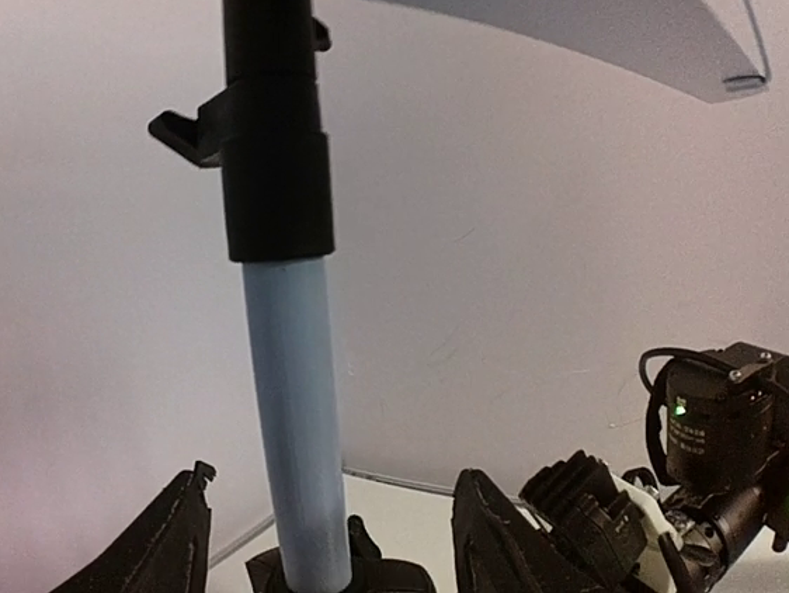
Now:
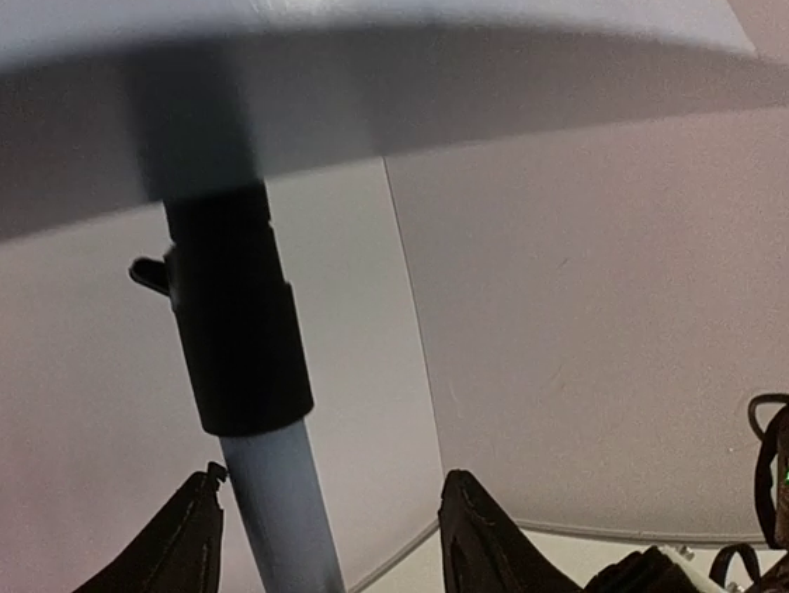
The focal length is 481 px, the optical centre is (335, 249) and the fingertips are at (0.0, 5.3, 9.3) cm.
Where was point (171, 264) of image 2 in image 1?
[211, 112]
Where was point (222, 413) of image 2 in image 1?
[257, 244]
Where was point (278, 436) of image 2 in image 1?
[304, 268]
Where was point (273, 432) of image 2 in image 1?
[301, 261]
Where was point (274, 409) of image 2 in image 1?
[301, 247]
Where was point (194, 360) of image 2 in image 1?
[235, 195]
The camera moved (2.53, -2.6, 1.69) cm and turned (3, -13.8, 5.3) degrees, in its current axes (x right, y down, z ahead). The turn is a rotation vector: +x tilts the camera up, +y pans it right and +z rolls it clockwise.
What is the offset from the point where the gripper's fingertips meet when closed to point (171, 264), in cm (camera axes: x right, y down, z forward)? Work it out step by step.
In image 1: (211, 112)
Lens distortion: small
Without the rotation = (211, 112) rotated by (-3, 13.8, -5.3) degrees = (320, 149)
Parallax in x = 320 - 171 = 149 px
Pixels from centre = 320 - 335 = -15 px
Depth = (focal length * move right - pixels from centre * move ahead) / parallax = (481 * 2.53 - (-15) * 1.69) / 149 = (1216.93 - (-25.35)) / 149 = 1242.28 / 149 = 8.3 cm
Right of the camera = (x - centre x) * depth / focal length = (171 - 335) * 8.3 / 481 = -2.8 cm
Down from the camera = (y - centre y) * depth / focal length = (264 - 249) * 8.3 / 481 = 0.3 cm
From the fingertips = (right, down, depth) - fingertips = (-2.8, 0.3, 8.3) - (0.0, 5.3, 9.3) = (-2.8, -5.0, -1.0) cm
Between the fingers? no
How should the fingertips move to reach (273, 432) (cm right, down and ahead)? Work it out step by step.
In image 1: (301, 261)
Lens distortion: small
Without the rotation = (301, 261) rotated by (-3, 13.8, -5.3) degrees = (420, 284)
Parallax in y = 284 - 432 = -148 px
Pixels from centre = 284 - 249 = 35 px
Depth = (focal length * move down - pixels from centre * move ahead) / parallax = (481 * (-2.6) - 35 * 1.69) / (-148) = (-1250.6 - 59.15) / (-148) = -1309.75 / (-148) = 8.8 cm
Right of the camera ≈ -1.2 cm
Down from the camera ≈ 3.6 cm
From the fingertips = (right, down, depth) - fingertips = (-1.2, 3.6, 8.8) - (0.0, 5.3, 9.3) = (-1.2, -1.7, -0.5) cm
Between the fingers? maybe
